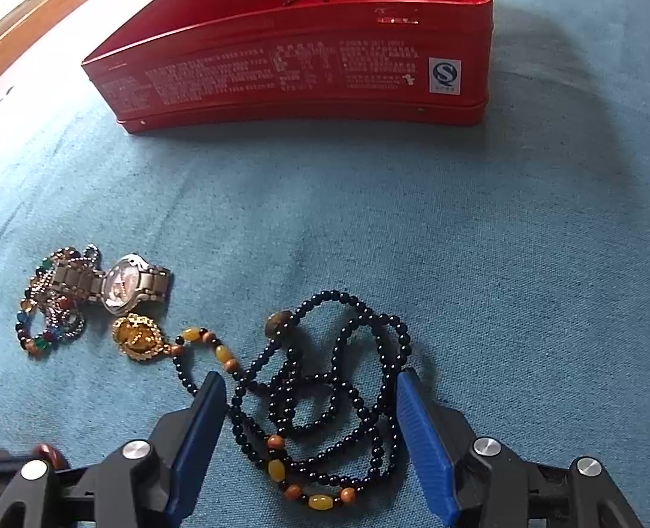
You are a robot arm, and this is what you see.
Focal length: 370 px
Tell me how far into the scene pixel x=541, y=87 sits, measured from the camera. (in metres) Just the number. Answer: 0.178
From the camera, how far is pixel x=433, y=301 (metres)? Just the number. Answer: 0.130
Which is nearest the camera out of pixel x=333, y=222 and pixel x=309, y=138? Answer: pixel x=333, y=222
From where this photo was taken, how far away is pixel x=523, y=244 (metres)? Just the number. Answer: 0.133
How far is pixel x=32, y=395 from where the picture was taken (metres)? Just the number. Answer: 0.141
